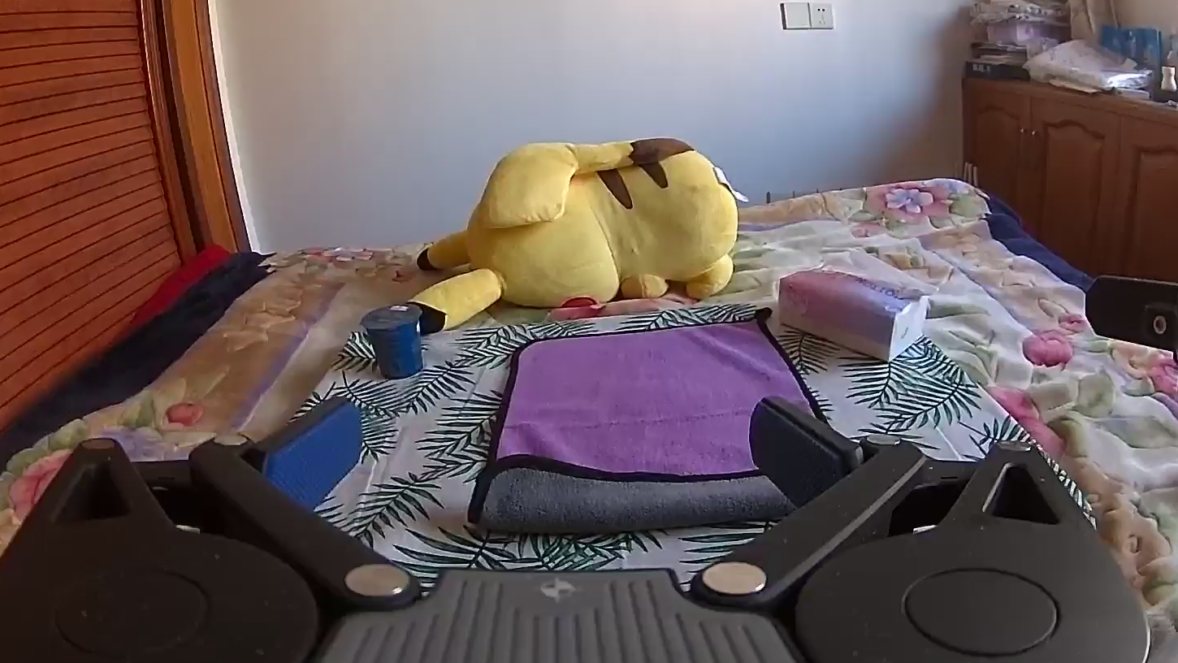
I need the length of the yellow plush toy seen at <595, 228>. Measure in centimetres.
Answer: 37.1 centimetres
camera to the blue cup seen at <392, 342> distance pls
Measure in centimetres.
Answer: 60.8 centimetres
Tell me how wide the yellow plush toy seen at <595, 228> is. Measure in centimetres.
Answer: 20.5 centimetres
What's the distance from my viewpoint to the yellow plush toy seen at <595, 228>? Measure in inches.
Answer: 31.4 inches
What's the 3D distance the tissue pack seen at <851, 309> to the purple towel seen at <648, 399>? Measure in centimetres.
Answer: 22.9 centimetres
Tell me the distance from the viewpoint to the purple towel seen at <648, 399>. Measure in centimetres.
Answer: 53.3 centimetres
